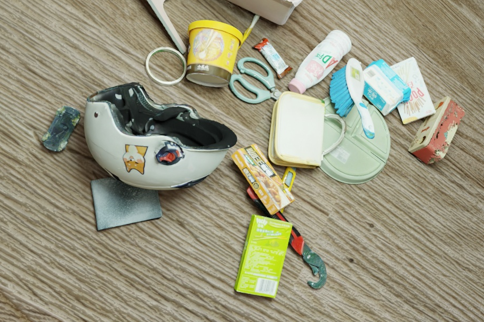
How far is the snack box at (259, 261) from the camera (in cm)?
101.0
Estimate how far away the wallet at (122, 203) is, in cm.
95.3
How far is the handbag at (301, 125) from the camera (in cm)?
111.5
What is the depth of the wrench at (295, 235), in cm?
105.5
